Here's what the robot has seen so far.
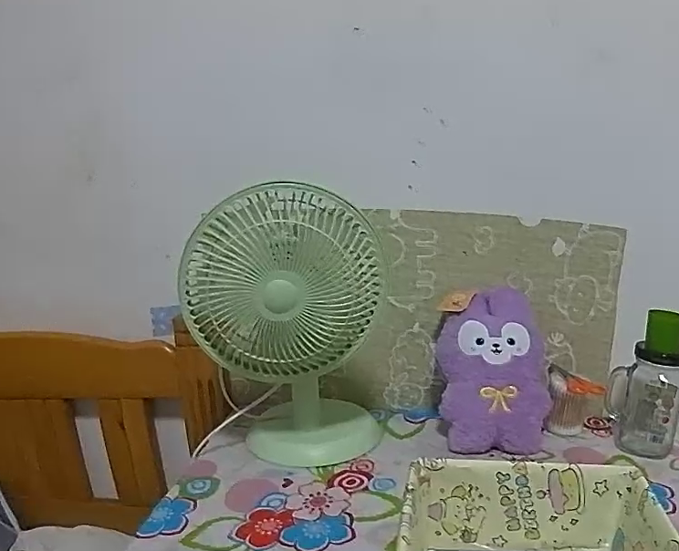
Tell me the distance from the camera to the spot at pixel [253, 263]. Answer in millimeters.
570 millimetres.

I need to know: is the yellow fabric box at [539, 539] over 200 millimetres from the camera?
Yes.

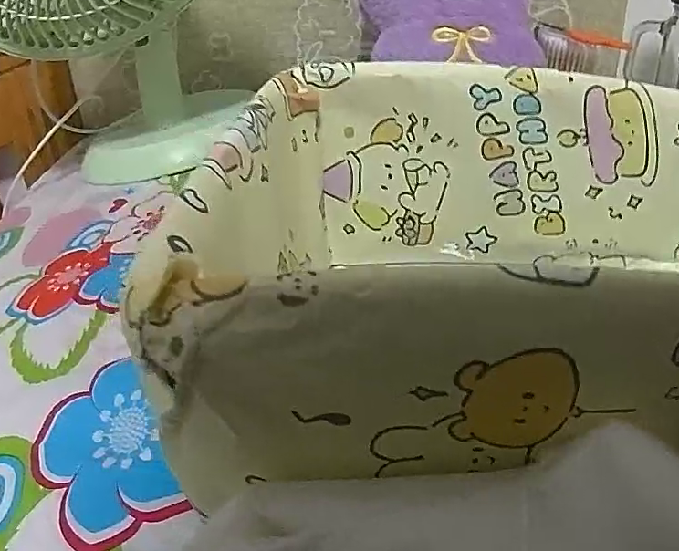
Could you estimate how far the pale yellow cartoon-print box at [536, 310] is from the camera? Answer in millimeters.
72 millimetres.

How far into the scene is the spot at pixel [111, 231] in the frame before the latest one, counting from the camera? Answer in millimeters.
830 millimetres.

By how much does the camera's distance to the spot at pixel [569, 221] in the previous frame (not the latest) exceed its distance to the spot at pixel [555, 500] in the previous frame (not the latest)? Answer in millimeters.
322 millimetres.

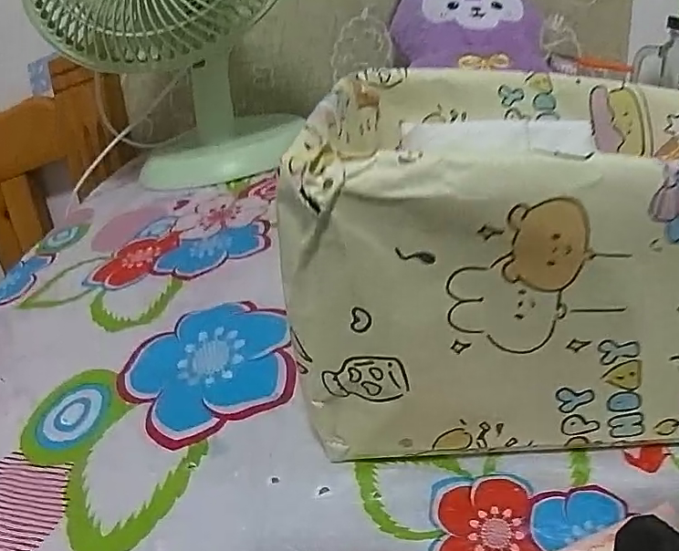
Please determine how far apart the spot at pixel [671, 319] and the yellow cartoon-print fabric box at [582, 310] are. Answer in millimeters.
27 millimetres.

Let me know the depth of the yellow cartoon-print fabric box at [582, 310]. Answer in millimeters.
133 millimetres.

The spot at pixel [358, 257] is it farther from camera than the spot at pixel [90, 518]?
No.

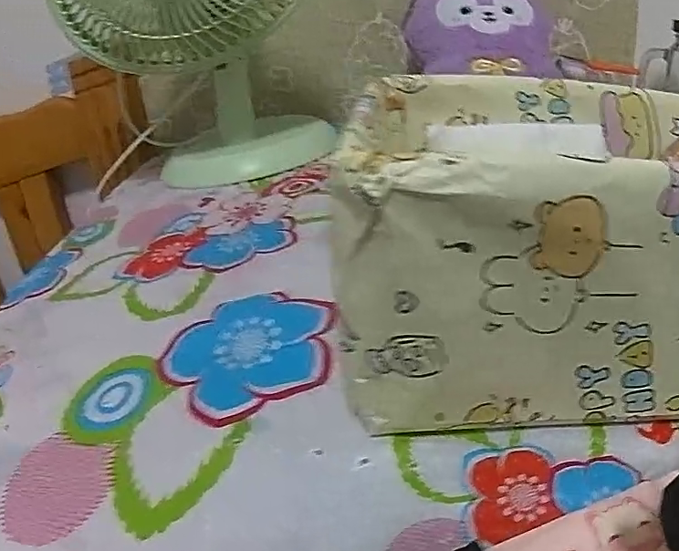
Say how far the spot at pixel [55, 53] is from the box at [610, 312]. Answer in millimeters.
698 millimetres.

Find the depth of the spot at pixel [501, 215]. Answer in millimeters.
139 millimetres.

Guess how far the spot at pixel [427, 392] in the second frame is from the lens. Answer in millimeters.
80 millimetres.

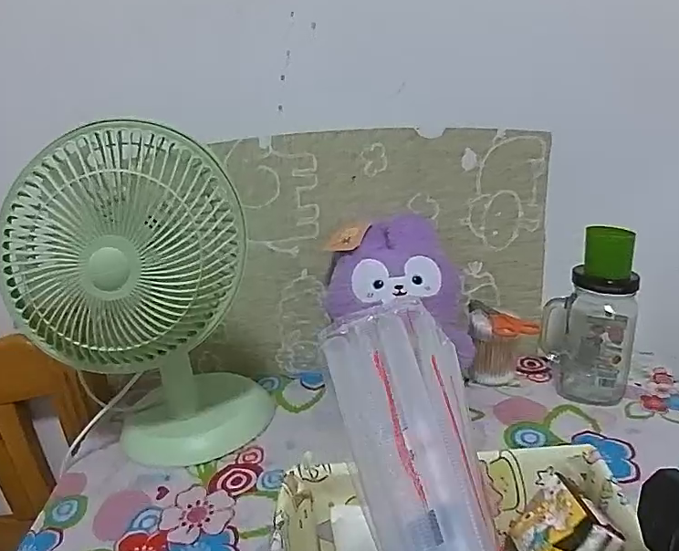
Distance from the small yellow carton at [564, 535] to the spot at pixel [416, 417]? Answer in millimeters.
202 millimetres.

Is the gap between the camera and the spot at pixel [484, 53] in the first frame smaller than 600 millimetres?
No.

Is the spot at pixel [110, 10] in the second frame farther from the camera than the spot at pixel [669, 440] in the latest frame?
No.

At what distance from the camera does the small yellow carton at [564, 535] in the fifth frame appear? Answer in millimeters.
260 millimetres.

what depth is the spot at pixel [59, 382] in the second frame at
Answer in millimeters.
226 millimetres.

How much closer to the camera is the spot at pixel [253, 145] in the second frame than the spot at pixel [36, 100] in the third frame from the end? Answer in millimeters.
429 millimetres.

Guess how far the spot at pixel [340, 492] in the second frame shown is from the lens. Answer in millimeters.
86 millimetres.

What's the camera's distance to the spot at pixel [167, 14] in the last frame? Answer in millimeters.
583 millimetres.

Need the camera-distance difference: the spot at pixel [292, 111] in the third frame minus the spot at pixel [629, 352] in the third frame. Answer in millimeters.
488 millimetres.

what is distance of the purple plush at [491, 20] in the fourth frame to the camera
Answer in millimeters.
482 millimetres.

